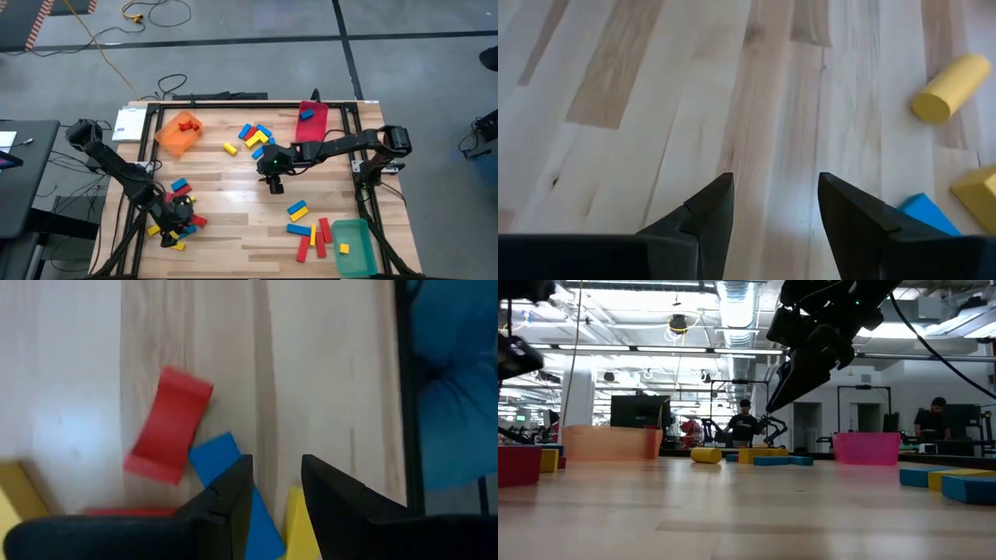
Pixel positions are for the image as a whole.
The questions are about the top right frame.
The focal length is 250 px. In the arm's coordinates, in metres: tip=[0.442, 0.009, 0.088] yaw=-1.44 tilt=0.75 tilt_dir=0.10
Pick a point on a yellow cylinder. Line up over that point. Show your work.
Yellow cylinder: at (951, 88)
Going straight down, the gripper lands at: (762, 211)
Gap right in the image ≈ 0.148 m
Gap up in the image ≈ 0.090 m
Image right, in the arm's axes = (cos(yaw), sin(yaw)) = (cos(-1.44), sin(-1.44)) = (0.130, -0.991)
Image up, in the arm's axes = (-sin(yaw), cos(yaw)) = (0.991, 0.130)
Move = gap right × image right + gap up × image up = 0.148 × (0.130, -0.991) + 0.090 × (0.991, 0.130) = (0.108, -0.135) m
Goal = tip + move = (0.442, 0.009) + (0.108, -0.135) = (0.550, -0.126) m
Length of the move = √(0.108² + (-0.135)²) = 0.173 m
Lined up to begin with (within 0.02 m)? 0.173 ≥ 0.02, so no
